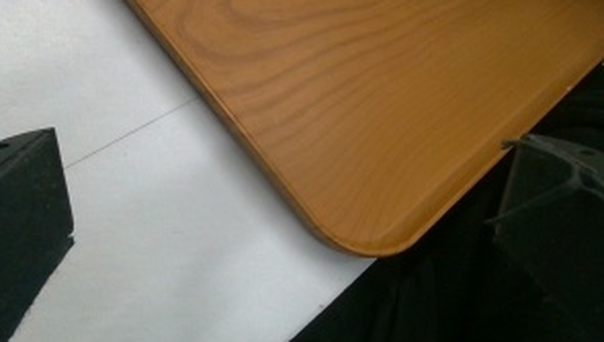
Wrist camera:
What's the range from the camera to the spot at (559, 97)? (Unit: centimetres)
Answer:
Depth: 28.0cm.
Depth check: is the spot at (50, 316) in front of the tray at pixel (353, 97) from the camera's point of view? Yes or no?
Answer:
Yes
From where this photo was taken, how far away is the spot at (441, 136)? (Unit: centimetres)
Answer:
The camera is 24.2cm from the spot at (441, 136).
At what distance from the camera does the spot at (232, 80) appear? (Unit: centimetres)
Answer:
That's 20.8cm.
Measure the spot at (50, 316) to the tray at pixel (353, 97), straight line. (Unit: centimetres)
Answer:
Looks like 16.7cm.
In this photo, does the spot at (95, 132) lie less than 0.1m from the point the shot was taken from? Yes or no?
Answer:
No
